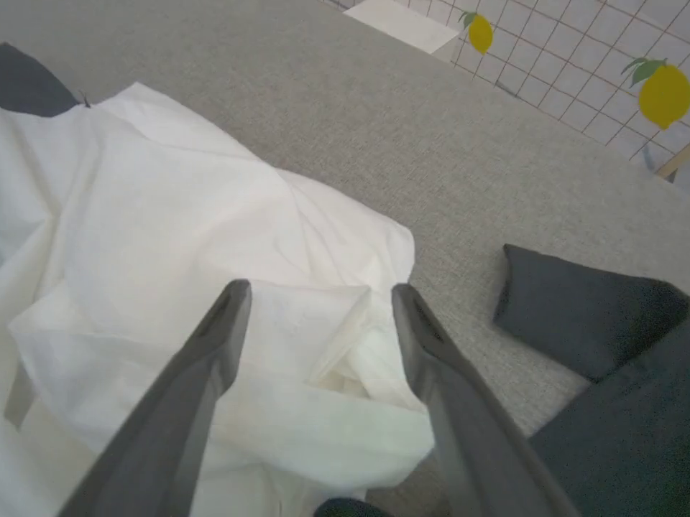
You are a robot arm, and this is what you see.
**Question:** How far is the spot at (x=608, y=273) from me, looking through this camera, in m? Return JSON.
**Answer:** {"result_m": 0.202}

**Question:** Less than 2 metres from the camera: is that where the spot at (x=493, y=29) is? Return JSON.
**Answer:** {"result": true}

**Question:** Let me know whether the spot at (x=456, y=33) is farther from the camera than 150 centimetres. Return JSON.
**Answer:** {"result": false}

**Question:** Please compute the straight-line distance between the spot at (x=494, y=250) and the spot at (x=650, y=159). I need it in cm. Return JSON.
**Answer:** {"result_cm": 65.1}

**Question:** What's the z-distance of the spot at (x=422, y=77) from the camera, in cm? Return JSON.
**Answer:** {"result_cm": 27.9}

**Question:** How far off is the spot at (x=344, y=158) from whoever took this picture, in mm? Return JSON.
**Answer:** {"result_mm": 227}

